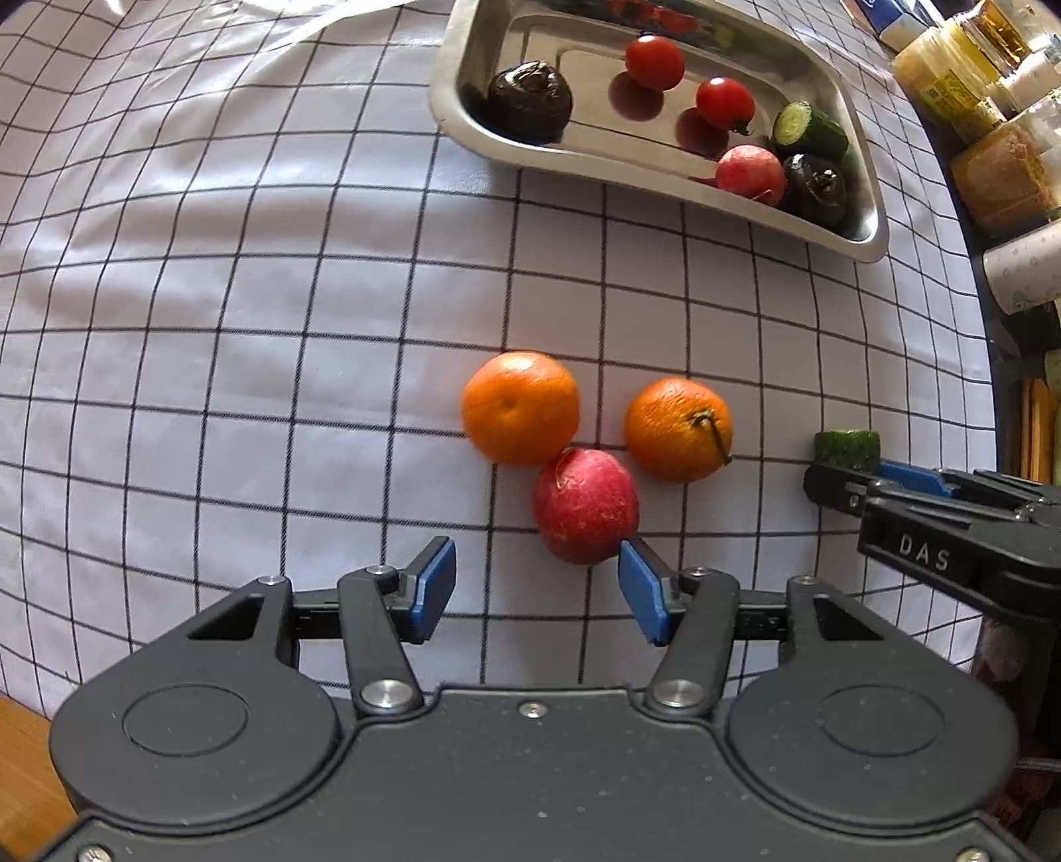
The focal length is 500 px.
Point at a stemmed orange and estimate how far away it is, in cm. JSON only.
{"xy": [678, 428], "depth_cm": 17.7}
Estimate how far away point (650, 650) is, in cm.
19.8
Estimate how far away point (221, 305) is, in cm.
17.7
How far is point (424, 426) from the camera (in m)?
0.189
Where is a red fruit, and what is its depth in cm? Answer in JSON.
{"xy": [585, 504], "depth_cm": 16.2}
